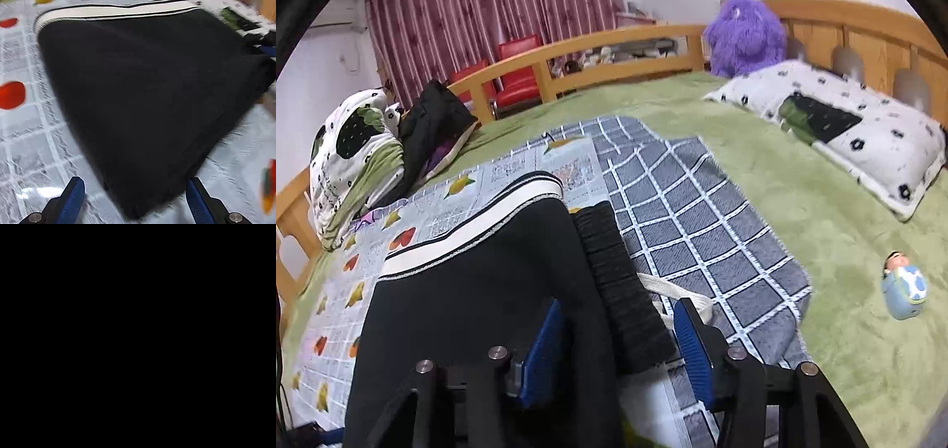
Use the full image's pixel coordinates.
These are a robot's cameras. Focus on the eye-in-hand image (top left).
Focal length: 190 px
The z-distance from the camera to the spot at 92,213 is 11.9 cm.
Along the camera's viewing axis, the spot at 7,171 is 12.3 cm out.
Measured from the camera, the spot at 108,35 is 22.3 cm away.
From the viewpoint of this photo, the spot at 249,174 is 17.3 cm away.
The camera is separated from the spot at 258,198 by 15.5 cm.
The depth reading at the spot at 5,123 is 15.3 cm.
